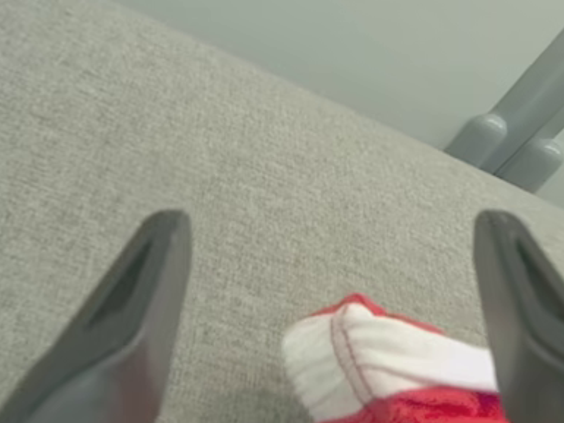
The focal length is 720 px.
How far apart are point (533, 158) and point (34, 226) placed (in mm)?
597

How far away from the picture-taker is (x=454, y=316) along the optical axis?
24.2cm

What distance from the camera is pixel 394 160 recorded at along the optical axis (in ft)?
1.009

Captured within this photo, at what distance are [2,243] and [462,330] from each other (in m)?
0.146

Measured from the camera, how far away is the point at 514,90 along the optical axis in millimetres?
640

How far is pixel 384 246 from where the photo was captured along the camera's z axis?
25.3 cm

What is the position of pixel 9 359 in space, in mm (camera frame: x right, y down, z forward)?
(-60, 33, 162)

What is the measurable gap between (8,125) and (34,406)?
0.506 ft

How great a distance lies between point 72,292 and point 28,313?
1.3 centimetres

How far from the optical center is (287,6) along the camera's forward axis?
0.593 meters

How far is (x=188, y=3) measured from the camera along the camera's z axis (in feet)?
1.958

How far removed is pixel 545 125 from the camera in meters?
0.666

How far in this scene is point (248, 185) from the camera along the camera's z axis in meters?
0.240

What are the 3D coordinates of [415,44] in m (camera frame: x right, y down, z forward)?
(0.117, -0.146, 0.612)

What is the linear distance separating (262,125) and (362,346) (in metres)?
0.155

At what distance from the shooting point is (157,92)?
0.256 meters

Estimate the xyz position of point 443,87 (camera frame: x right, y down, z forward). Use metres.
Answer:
(0.148, -0.114, 0.640)
